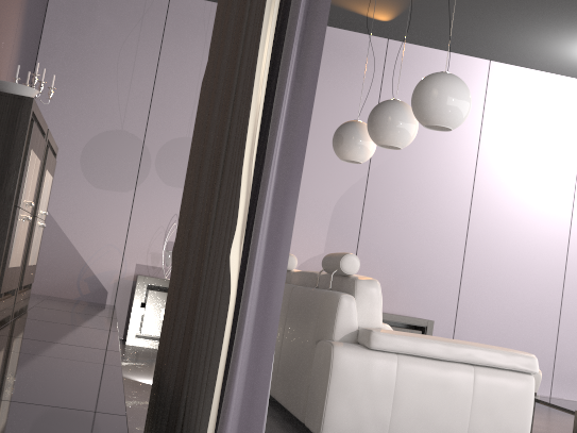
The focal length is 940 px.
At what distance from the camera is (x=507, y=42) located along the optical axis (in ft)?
26.2

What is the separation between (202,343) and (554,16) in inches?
225

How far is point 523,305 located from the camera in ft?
28.3

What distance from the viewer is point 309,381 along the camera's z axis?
4.29 metres

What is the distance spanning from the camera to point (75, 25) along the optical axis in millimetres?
7988

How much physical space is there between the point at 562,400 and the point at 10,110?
333 centimetres

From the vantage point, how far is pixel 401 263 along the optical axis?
843cm

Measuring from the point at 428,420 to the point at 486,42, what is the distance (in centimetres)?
485

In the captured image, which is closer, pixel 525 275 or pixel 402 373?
pixel 402 373

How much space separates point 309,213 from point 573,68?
2761mm

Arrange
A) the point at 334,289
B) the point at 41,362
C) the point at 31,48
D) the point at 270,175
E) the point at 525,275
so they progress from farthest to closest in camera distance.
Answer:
the point at 525,275, the point at 31,48, the point at 334,289, the point at 41,362, the point at 270,175

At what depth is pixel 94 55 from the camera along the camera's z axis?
800 cm

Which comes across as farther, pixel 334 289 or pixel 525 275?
pixel 525 275

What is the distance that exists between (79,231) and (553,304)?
4.31 metres

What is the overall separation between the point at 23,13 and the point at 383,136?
2.87 metres

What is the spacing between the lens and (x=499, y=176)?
8642 mm

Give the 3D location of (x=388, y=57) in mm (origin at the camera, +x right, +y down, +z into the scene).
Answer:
(910, -1443, 8494)

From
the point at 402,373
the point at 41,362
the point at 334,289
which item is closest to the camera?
the point at 41,362

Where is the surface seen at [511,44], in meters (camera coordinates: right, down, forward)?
(1.93, -1.49, 8.04)

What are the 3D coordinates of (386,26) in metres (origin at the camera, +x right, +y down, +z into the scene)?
(0.85, -1.66, 8.10)

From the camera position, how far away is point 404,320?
7987mm

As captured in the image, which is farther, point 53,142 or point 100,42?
point 100,42

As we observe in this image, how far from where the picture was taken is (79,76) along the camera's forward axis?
798cm
